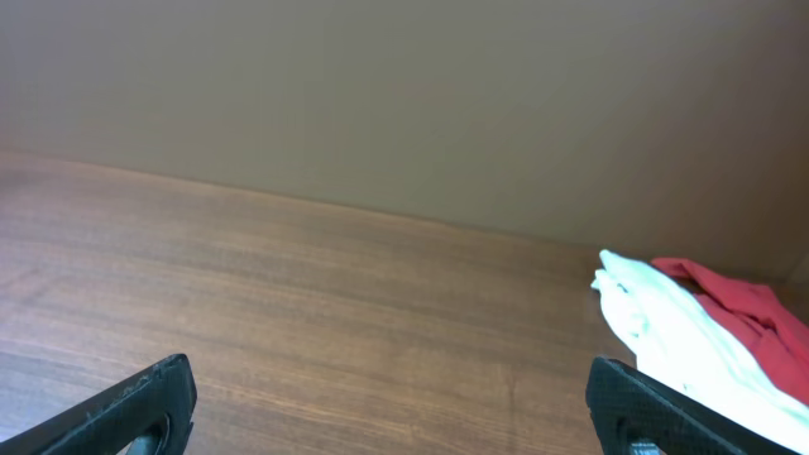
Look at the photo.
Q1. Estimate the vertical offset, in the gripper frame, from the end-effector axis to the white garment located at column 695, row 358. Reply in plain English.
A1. The gripper's vertical error to the white garment located at column 695, row 358, expressed in its own frame, is 7.5 in down.

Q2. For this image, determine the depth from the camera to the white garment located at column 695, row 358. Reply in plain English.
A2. The camera sees the white garment at a depth of 14.6 in.

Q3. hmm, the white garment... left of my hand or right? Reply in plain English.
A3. With the gripper as reference, the white garment sits to the right.

